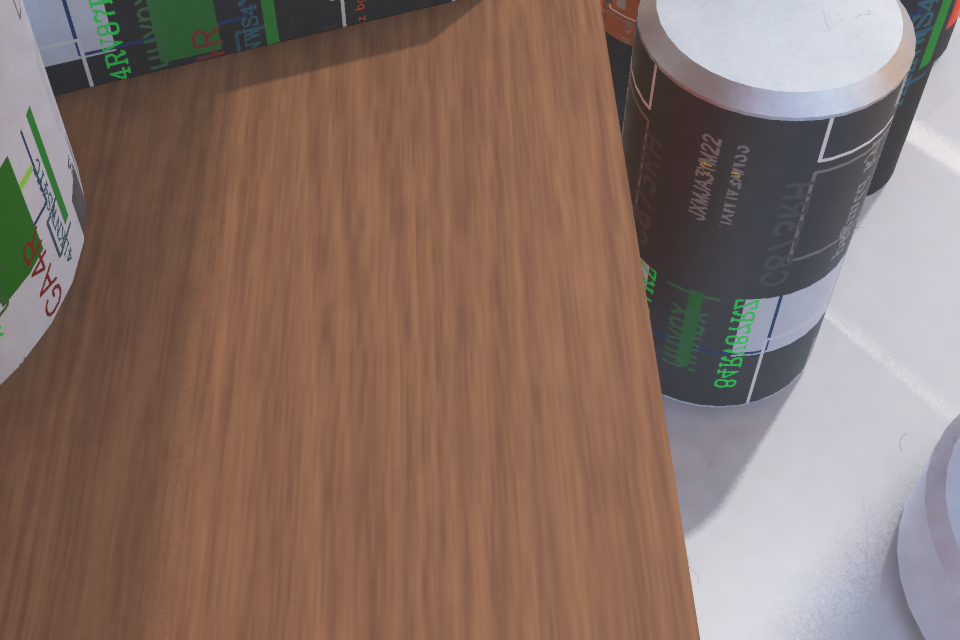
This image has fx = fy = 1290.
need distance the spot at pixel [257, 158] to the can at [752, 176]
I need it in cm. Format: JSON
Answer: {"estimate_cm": 14.4}
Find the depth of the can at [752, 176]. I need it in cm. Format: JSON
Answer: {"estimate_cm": 30.3}
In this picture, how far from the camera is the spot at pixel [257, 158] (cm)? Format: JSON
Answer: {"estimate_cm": 19.9}
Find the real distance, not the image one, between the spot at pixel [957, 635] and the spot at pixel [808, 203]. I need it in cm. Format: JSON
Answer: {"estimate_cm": 11.3}
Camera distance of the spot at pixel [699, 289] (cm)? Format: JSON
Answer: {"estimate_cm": 33.9}
